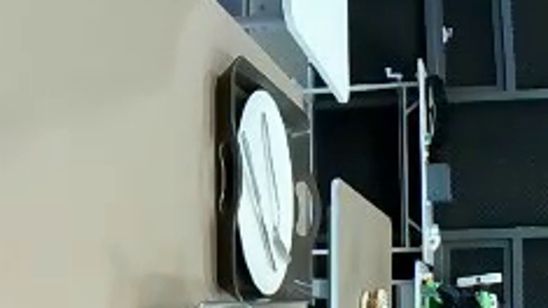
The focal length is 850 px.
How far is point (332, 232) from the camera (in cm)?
200.7
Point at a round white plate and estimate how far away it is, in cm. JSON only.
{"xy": [274, 162], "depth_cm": 110.6}
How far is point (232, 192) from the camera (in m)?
0.935
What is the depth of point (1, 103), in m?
0.516
